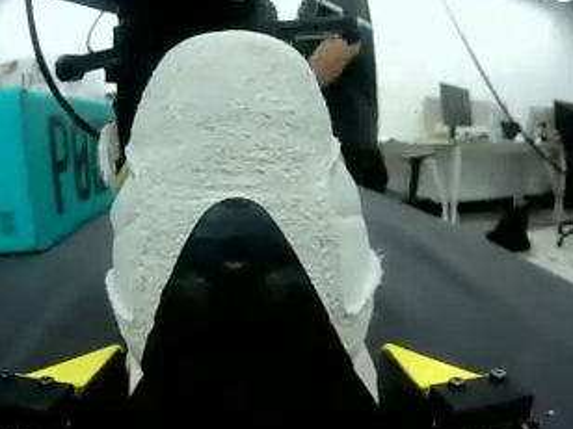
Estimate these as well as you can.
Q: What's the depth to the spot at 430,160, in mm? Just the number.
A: 3278
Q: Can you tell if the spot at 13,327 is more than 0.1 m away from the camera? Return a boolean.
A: True
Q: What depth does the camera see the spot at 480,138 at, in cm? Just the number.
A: 308.2
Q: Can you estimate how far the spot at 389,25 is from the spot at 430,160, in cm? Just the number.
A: 127.6
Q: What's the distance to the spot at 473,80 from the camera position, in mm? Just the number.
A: 3406
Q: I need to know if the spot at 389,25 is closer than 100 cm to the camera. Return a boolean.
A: False
